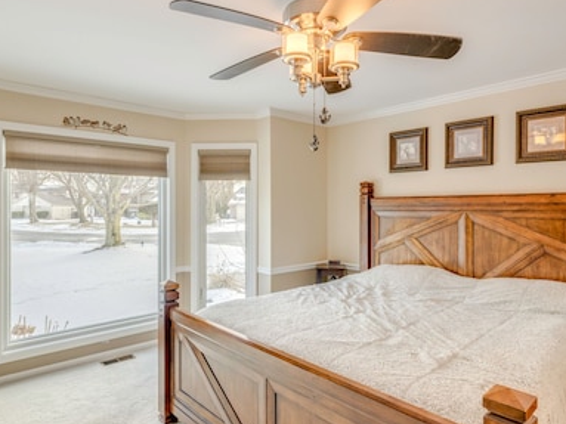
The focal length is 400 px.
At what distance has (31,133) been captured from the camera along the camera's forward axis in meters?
3.50

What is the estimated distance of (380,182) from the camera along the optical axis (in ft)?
13.9

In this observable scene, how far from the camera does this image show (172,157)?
429 cm

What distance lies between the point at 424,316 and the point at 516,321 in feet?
1.70

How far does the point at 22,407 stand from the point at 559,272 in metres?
4.08

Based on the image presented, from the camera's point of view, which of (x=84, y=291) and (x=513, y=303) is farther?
(x=84, y=291)

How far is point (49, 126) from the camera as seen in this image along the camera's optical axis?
11.8 ft

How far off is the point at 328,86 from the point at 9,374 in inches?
136

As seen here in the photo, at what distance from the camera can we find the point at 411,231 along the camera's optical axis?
385cm

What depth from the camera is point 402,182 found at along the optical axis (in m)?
4.06

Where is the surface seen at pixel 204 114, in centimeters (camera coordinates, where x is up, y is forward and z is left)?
(105, 434, 84)

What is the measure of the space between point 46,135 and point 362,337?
317 centimetres

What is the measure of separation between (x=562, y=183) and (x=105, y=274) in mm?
4119

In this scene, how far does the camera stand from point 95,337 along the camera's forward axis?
388 cm

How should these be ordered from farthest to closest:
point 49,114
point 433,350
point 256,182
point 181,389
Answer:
point 256,182, point 49,114, point 181,389, point 433,350

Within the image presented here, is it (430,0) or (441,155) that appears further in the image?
(441,155)

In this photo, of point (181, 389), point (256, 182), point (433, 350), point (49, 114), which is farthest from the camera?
point (256, 182)

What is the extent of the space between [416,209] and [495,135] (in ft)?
3.06

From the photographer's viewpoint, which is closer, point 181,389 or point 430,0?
point 430,0

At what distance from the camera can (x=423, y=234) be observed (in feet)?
12.4

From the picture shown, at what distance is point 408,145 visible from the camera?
3990mm

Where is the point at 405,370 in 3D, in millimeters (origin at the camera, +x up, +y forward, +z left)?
(-663, 1705, -518)

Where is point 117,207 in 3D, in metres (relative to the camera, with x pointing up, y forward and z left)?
(0.05, 4.12, 1.67)
